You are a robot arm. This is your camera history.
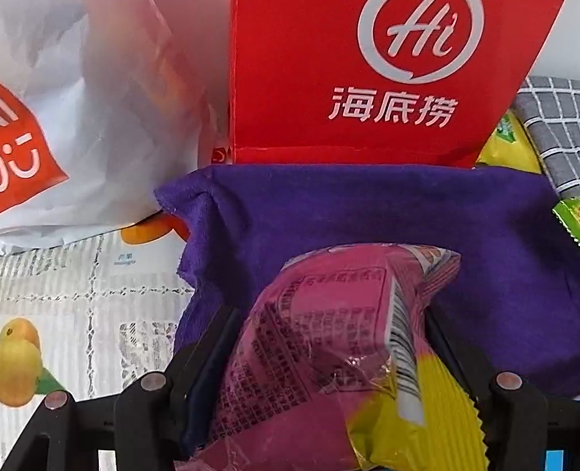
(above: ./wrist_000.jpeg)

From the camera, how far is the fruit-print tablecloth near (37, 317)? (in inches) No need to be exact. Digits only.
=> 8
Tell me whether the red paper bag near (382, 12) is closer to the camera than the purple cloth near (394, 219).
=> yes
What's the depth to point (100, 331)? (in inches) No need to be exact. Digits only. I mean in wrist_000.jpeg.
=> 8
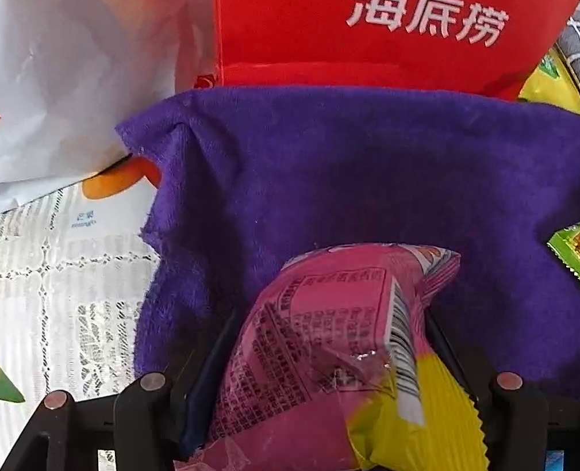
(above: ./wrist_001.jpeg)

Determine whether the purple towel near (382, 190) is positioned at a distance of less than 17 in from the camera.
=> yes
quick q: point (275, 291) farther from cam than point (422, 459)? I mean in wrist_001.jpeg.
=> yes
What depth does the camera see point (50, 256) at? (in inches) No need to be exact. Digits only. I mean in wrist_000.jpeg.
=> 9
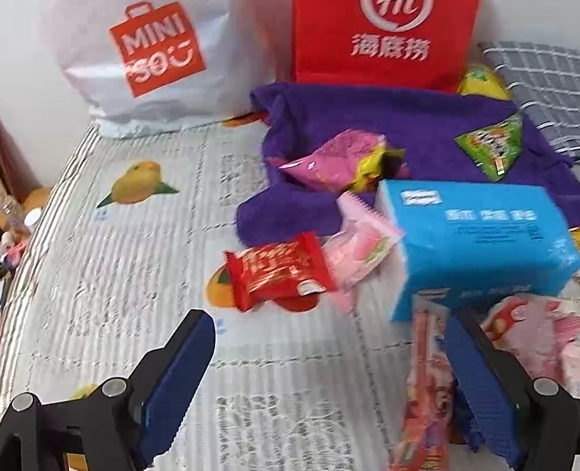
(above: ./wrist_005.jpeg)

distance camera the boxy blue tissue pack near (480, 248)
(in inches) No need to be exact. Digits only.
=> 8
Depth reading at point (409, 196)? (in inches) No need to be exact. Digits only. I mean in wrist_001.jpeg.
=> 8
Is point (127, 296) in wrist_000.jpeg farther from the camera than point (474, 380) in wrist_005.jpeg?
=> yes
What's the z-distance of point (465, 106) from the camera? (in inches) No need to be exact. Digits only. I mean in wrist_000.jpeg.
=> 9
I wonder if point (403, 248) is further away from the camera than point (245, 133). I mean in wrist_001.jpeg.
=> no
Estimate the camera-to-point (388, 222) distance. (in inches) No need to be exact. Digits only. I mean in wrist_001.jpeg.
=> 7
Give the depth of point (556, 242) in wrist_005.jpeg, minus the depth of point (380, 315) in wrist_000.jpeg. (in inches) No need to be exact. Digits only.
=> 5
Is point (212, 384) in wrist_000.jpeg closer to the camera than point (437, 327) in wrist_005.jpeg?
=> yes
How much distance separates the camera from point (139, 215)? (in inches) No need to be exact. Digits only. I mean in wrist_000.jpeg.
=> 10
